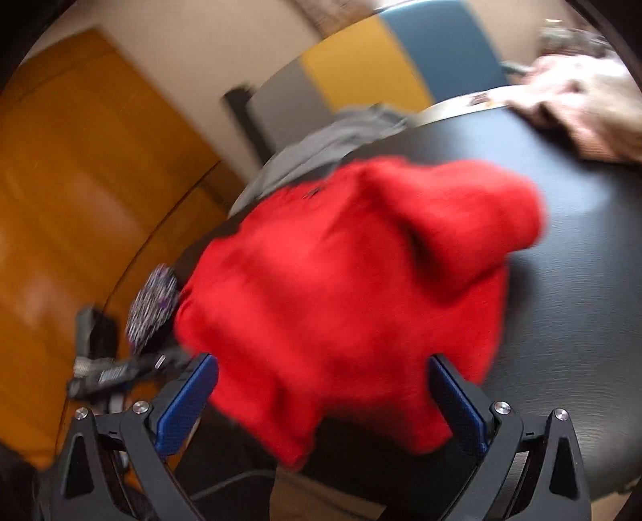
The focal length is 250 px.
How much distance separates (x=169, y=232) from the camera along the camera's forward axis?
1096mm

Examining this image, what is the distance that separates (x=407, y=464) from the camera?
0.11 meters

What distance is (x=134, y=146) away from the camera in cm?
91.1

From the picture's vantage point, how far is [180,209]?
1.16m

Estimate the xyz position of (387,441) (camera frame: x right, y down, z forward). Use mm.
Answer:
(42, 103, 130)

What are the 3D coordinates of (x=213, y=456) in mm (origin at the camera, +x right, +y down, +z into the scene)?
(-114, 188, 196)

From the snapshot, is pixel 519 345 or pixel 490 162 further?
pixel 490 162

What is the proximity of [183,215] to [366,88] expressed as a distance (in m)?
1.09

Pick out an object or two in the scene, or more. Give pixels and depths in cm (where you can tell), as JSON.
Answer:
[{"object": "purple patterned cloth", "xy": [155, 304], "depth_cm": 48.0}, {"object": "wooden door", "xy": [80, 181]}]

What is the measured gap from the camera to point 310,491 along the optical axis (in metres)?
0.13

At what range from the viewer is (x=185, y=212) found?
1.18 metres

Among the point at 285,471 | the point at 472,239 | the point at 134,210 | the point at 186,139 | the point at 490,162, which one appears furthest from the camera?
the point at 186,139

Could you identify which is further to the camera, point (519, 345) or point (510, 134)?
point (510, 134)

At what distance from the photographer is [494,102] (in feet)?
1.36

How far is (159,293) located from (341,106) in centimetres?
91.3

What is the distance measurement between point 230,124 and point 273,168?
2.311 feet

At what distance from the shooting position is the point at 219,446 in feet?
0.66

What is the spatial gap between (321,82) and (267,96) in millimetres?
283
